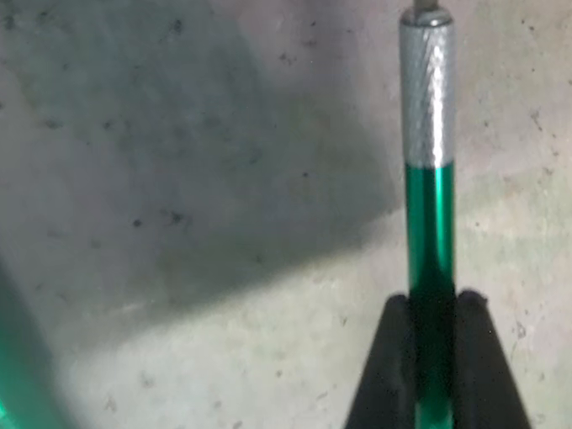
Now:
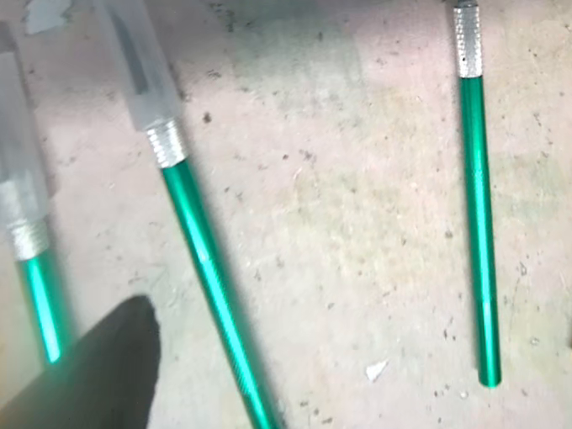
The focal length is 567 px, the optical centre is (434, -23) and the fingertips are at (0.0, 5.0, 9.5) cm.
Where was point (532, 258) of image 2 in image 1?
[533, 313]
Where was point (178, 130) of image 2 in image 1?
out of view
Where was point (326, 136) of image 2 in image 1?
[205, 183]
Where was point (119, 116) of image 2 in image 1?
out of view
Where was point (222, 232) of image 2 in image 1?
[42, 351]
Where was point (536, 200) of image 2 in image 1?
[536, 235]
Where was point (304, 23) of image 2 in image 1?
[148, 6]
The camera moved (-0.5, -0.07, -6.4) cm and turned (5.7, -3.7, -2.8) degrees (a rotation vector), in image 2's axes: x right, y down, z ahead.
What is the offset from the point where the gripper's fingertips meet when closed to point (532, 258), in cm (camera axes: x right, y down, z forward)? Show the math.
Match in image 1: (533, 313)
Lens distortion: small
Corrected for the turn = (533, 313) rotated by (-5.7, 3.7, 2.8) degrees = (560, 405)
Shift in y = 405 − 258 = 147 px
Pixels from centre = 405 − (-23) = 428 px
Depth = (focal length × move down − pixels from centre × move ahead) ÷ shift = (567 × (-0.07) − 428 × (-6.4)) ÷ 147 = (-39.69 − (-2739.2)) ÷ 147 = 2699.51 ÷ 147 = 18.4 cm
Right of the camera ≈ 3.2 cm
Down from the camera ≈ 8.5 cm
From the fingertips = (right, down, depth) − fingertips = (3.2, 8.5, 18.4) − (0.0, 5.0, 9.5) = (3.2, 3.5, 8.9) cm
Is that point where the fingertips would close? no
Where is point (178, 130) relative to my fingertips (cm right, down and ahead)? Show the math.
Match in image 1: out of view, so can't triangulate
Depth by eye ≈ 15.0 cm
Right of the camera ≈ -6.7 cm
Down from the camera ≈ 3.8 cm
From the fingertips = (right, down, depth) − fingertips = (-6.7, 3.8, 15.0) − (0.0, 5.0, 9.5) = (-6.7, -1.2, 5.5) cm
Is that point where the fingertips would close? no
